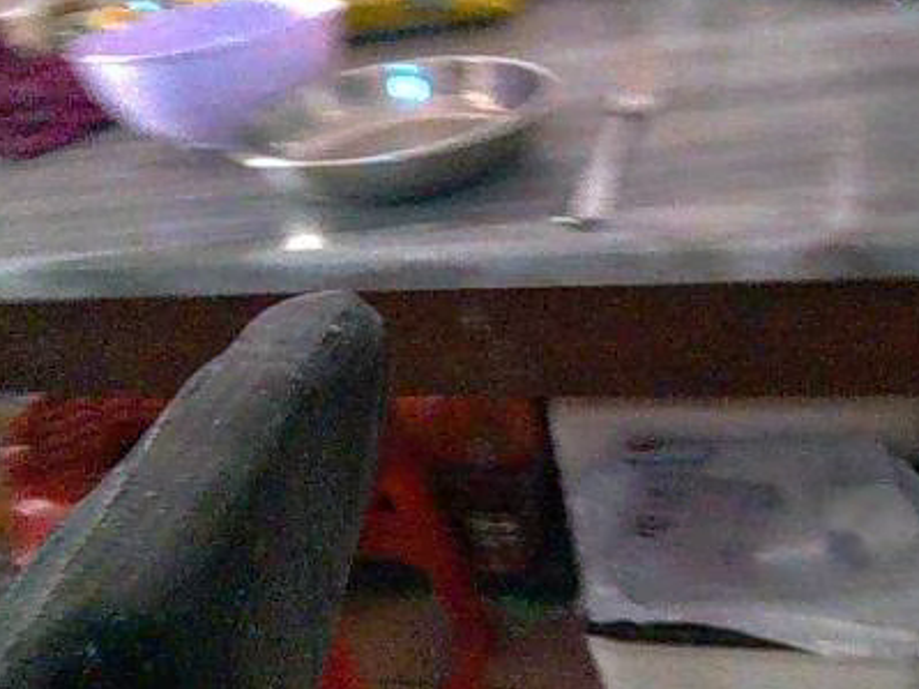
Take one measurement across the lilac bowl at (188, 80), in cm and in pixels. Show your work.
True size ~ 13.2 cm
Opposite edges: (94, 98), (339, 52)
Apparent size = sqrt((339 - 94)**2 + (98 - 52)**2) = 249 px
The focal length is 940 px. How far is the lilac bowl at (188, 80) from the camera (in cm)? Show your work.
Depth = focal length * true size / apparent size = 940 * 13.2 / 249 = 49.8 cm
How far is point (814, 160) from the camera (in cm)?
40.8
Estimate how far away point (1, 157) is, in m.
0.565
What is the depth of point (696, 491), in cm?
89.6
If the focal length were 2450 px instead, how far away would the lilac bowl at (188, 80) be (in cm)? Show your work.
Depth = focal length * true size / apparent size = 2450 * 13.2 / 249 = 129.9 cm
